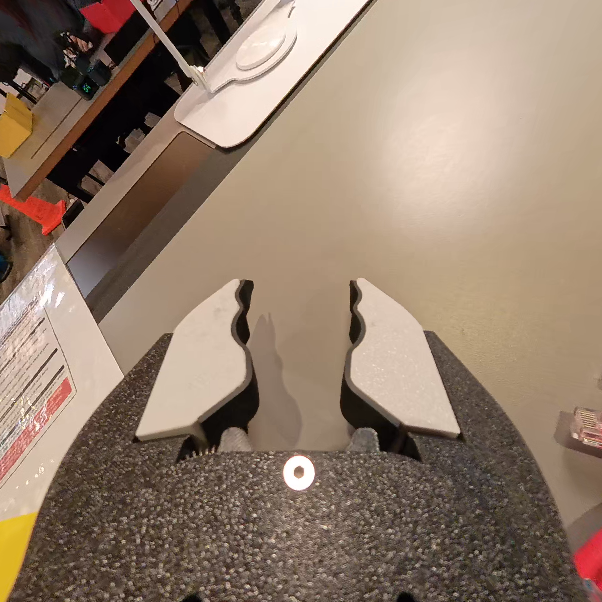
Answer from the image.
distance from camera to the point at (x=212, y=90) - 0.288m
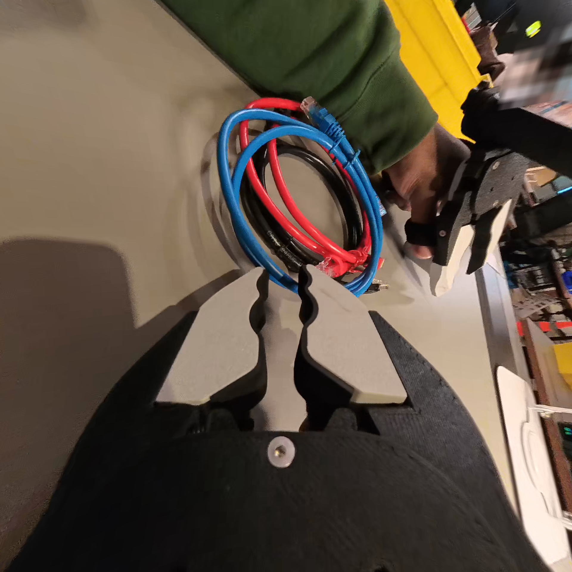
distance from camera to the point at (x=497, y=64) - 1.435m
